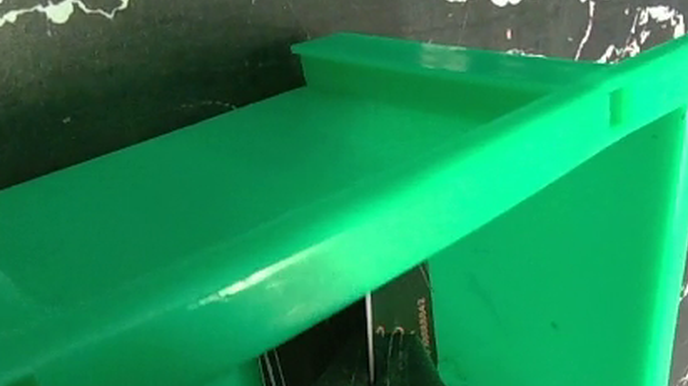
Should a planner that only sees the left half of the picture be able to grasp the bin @ (546,132)? -> no
Suppose a fan blew on the bin @ (546,132) from the side that faces the centre of the picture. Which way would it get pushed, right or left? -> right
